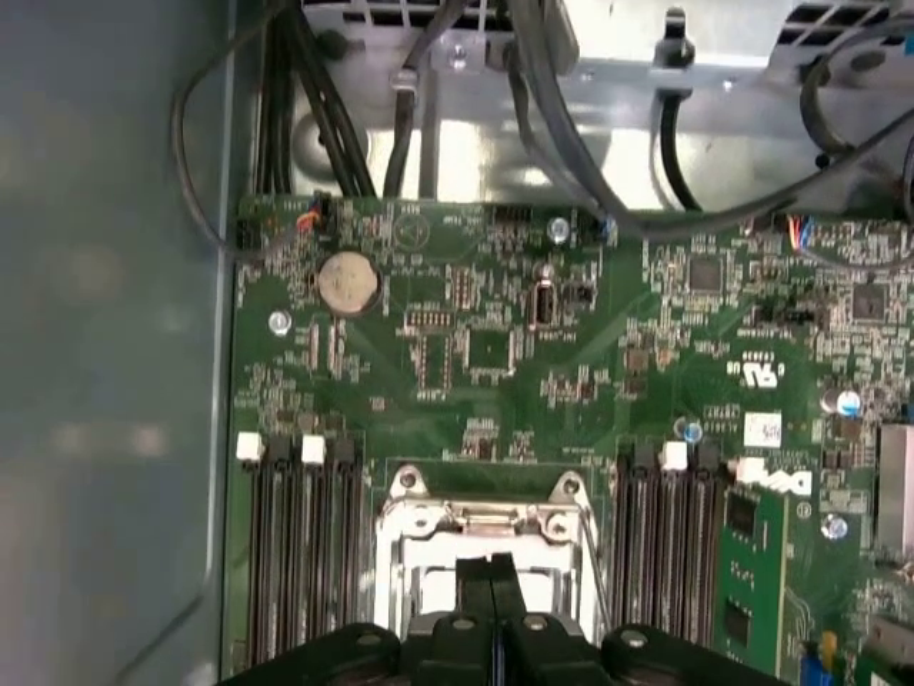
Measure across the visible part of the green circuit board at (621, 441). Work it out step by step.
Actual size ≈ 22.5 cm
Edges: (229, 417), (875, 457)
Apparent size = √((875 − 229)² + (457 − 417)²) = 647 px
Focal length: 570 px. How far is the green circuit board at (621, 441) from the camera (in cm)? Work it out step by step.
Depth = focal length × actual size ÷ apparent size = 570 × 22.5 ÷ 647 = 19.8 cm
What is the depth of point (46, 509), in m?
0.110
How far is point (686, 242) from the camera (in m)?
0.196
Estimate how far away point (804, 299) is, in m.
0.196
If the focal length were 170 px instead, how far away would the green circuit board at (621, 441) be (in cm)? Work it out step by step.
Depth = focal length × actual size ÷ apparent size = 170 × 22.5 ÷ 647 = 5.9 cm
